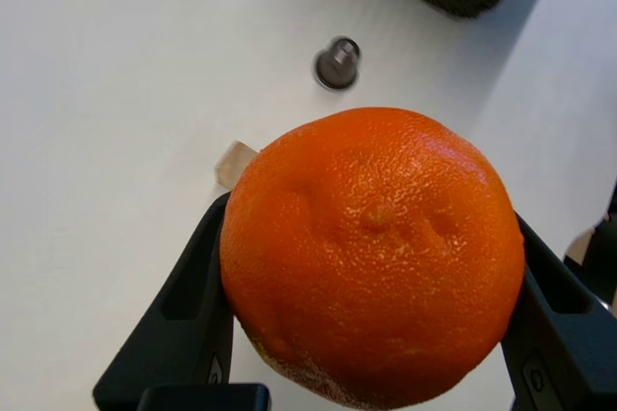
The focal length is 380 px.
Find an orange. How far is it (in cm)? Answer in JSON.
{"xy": [370, 253], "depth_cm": 6.7}
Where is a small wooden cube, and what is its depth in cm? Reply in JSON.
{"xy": [232, 164], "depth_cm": 23.5}
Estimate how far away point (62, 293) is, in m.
0.22
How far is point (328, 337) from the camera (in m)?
0.07
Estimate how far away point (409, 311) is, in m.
0.07
